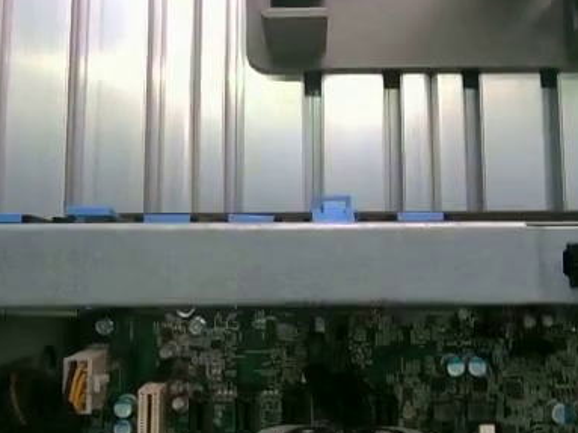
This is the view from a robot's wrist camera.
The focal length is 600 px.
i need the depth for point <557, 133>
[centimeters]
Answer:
29.2 centimeters.
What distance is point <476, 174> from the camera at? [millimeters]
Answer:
292 millimeters.
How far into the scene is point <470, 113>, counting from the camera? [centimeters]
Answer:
29.7 centimeters.
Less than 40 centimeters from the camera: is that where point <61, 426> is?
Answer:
Yes.
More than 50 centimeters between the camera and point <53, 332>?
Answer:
No.
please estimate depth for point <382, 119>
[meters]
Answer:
0.295 meters.
